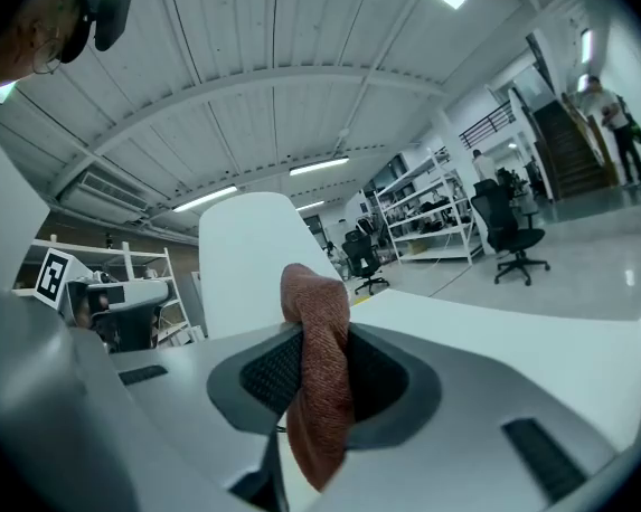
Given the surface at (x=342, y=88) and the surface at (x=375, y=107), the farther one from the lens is the surface at (x=375, y=107).
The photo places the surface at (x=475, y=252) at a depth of 2.2 m.
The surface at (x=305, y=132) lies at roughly 2.4 m from the camera.
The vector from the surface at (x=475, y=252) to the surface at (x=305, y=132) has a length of 3.5 m.
